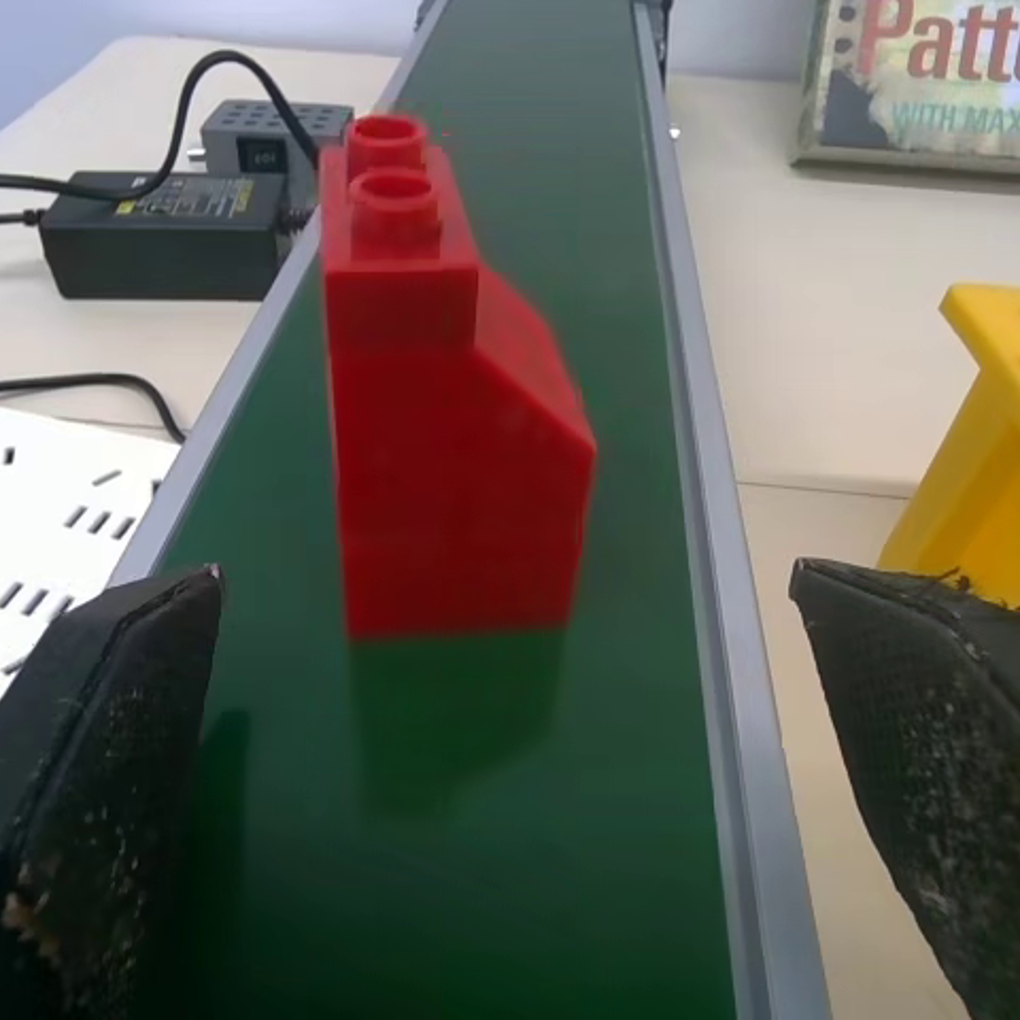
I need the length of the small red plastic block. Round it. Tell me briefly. Approximately 6 cm.
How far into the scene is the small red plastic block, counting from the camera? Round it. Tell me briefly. 10 cm or so.
